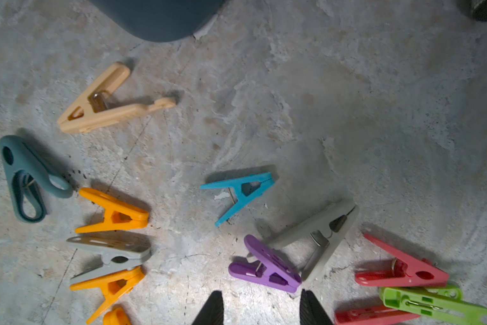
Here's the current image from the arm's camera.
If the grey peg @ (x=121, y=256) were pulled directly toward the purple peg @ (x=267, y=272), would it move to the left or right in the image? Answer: right
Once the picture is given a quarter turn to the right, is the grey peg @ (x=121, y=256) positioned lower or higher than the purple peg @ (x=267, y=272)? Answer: higher
